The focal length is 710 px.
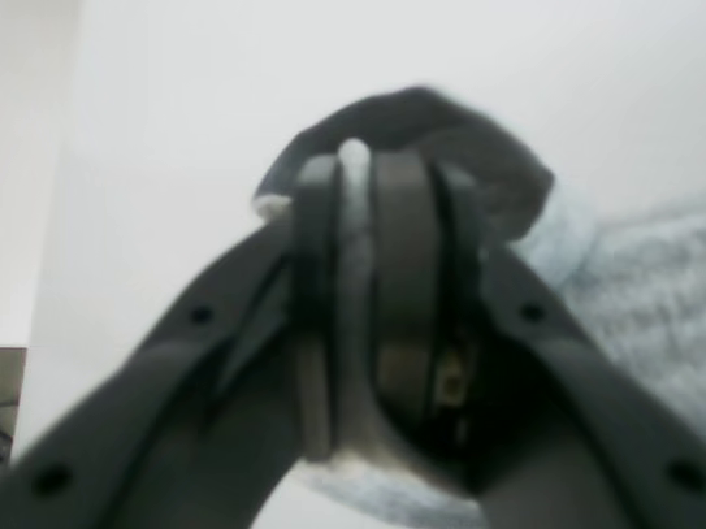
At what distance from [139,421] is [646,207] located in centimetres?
25.6

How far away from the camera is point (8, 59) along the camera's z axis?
0.524 meters

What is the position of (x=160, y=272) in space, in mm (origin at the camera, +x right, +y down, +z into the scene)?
(-97, 4, 362)

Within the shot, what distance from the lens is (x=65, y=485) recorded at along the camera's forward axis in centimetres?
6.6

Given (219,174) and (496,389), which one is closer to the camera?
(496,389)

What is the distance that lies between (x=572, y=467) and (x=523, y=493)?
1.4 centimetres

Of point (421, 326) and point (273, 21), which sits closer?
point (421, 326)

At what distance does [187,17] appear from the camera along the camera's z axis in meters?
0.381

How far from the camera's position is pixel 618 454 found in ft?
0.213

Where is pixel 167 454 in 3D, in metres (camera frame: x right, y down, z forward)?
(-0.018, 0.019, 0.070)

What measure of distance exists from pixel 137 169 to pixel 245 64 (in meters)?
0.080

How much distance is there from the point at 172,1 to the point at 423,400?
349 mm

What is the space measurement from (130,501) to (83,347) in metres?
0.328

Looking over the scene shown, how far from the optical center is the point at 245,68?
363mm

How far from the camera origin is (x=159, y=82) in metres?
0.381

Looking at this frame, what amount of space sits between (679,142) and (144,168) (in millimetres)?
260

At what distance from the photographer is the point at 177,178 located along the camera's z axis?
0.368m

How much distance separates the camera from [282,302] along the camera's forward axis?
0.092 metres

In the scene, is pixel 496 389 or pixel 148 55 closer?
pixel 496 389

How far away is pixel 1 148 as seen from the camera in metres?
0.538

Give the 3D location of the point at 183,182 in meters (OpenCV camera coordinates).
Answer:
(-0.086, -0.042, 0.366)
